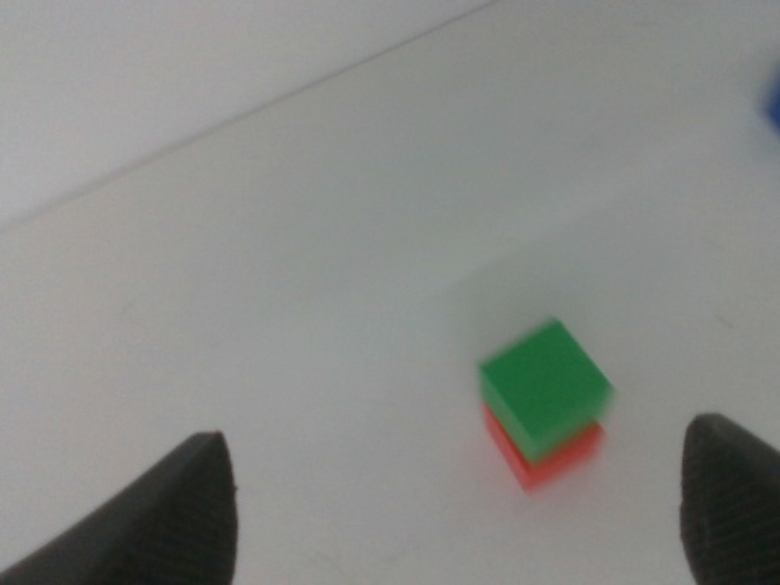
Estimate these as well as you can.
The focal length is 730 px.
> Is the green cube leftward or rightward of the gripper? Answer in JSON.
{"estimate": "right"}
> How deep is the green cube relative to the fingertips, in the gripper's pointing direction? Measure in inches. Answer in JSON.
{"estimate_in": 9.0}
